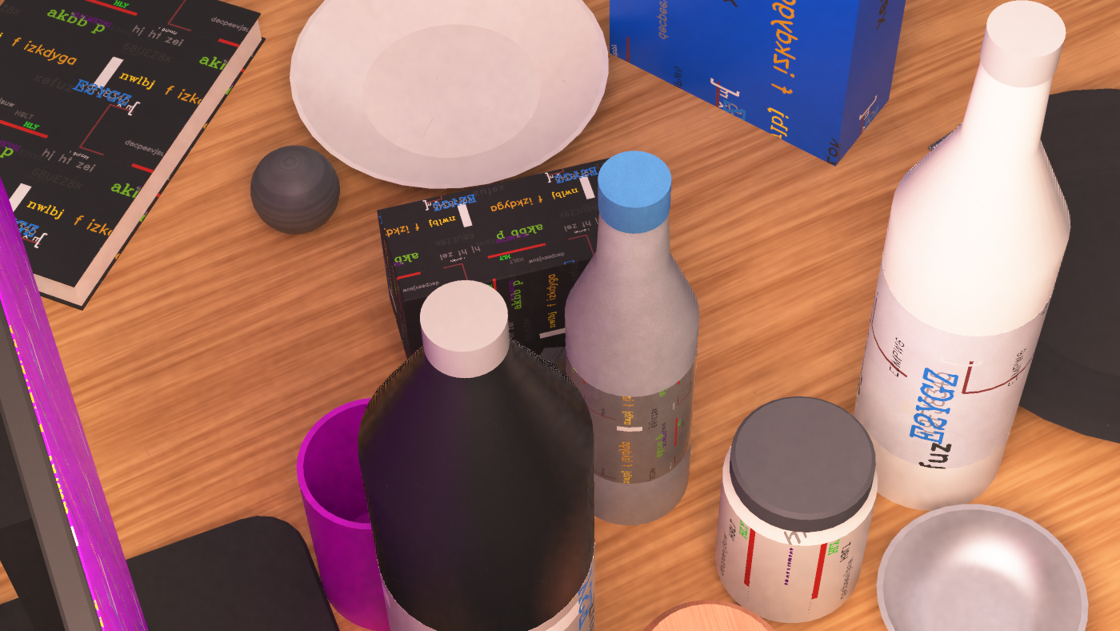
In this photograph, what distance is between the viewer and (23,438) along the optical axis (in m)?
0.526

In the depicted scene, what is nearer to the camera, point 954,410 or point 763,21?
point 954,410

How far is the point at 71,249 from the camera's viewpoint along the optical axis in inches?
42.49

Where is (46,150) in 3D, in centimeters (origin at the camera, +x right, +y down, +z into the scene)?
(-28.2, -9.1, 112.0)

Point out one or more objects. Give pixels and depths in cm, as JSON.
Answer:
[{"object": "bottle", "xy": [967, 277], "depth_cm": 85.1}]

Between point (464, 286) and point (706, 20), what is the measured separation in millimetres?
449

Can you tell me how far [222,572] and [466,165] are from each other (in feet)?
0.905

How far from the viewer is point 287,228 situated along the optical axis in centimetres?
108.7

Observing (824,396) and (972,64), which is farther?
(972,64)

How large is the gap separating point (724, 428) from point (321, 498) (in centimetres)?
21.2

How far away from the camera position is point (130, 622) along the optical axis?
682 millimetres

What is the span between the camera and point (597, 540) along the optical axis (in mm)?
997

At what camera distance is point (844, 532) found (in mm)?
904

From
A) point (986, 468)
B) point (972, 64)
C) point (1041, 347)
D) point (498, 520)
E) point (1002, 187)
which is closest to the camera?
point (498, 520)

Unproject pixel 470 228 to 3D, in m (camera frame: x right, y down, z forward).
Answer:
(-0.045, -0.043, 1.014)

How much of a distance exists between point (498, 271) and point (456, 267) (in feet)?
0.068

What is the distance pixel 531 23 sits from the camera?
46.66 inches

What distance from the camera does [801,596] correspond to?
94.1 cm
